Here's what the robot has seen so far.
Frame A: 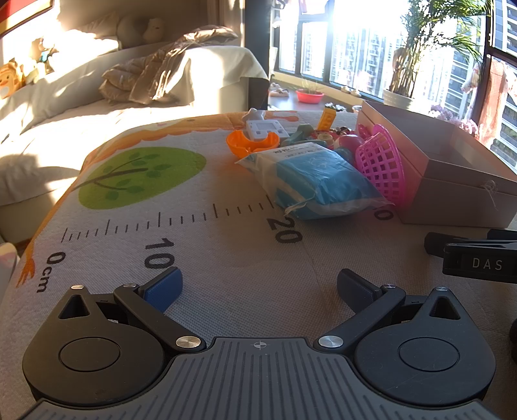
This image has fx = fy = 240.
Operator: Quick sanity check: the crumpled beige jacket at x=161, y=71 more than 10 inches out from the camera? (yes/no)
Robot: Yes
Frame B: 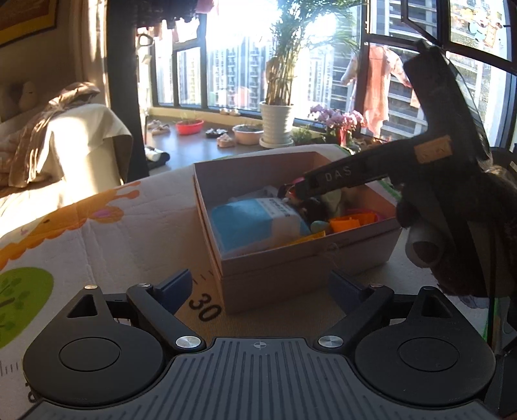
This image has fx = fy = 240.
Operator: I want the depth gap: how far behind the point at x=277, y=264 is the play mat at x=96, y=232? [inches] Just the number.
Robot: 4.1
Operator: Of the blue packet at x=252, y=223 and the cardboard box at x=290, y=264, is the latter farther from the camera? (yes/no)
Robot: No
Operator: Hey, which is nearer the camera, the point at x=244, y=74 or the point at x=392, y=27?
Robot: point at x=392, y=27
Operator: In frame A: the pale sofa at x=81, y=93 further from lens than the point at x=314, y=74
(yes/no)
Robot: No
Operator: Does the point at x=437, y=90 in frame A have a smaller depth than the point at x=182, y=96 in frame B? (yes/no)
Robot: Yes
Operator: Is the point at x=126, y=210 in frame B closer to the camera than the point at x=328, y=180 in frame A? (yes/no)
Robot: No
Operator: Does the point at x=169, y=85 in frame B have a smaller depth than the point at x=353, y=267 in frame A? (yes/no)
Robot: No
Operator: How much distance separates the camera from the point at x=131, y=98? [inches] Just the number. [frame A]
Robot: 30.6
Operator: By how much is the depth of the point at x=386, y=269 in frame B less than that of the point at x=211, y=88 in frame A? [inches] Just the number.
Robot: 21.7
